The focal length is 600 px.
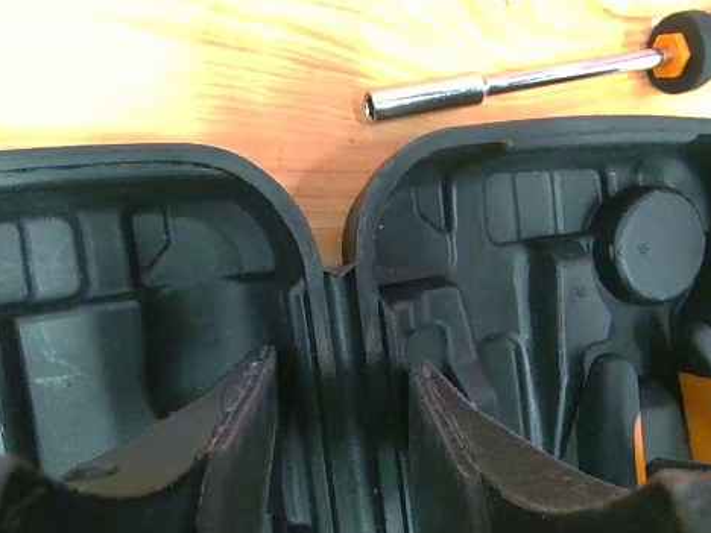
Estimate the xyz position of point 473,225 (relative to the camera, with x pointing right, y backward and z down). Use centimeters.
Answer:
(3.5, -17.6, -1.2)

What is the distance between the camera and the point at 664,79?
0.200m

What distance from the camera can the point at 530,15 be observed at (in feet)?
0.619

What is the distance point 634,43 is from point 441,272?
0.108 metres

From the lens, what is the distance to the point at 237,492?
0.091 m

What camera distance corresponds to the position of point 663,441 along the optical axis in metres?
0.183

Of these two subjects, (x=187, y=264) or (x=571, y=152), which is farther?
(x=571, y=152)

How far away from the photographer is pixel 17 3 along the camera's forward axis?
14.1 cm

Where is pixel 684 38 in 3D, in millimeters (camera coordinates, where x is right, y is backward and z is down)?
(104, -191, -72)

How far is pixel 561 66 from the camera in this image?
19.2 cm

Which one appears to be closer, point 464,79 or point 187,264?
point 187,264

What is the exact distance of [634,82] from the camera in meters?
0.203

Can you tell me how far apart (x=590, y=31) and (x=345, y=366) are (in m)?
0.140

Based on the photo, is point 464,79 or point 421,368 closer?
point 421,368

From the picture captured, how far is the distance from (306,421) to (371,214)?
0.051 metres

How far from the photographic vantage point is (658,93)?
0.207m

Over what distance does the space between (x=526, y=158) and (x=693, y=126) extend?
0.048 meters

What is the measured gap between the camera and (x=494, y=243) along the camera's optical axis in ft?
0.585

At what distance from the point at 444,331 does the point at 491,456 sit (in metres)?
0.077

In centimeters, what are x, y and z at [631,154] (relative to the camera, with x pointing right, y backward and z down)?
(8.2, -18.0, -3.4)

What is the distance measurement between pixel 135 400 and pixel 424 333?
0.243 feet
